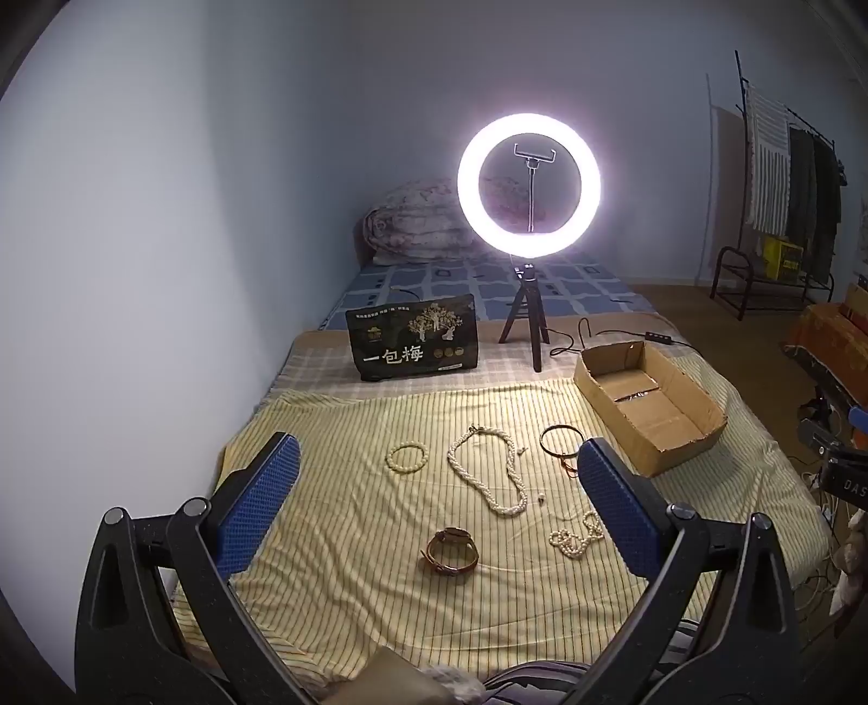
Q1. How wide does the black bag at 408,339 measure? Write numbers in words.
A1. One hundred thirty-nine millimetres.

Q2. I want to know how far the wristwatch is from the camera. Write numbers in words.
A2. Three hundred thirty-nine millimetres.

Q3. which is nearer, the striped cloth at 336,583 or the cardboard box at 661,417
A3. The striped cloth.

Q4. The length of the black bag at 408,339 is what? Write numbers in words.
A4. Two hundred thirty-five millimetres.

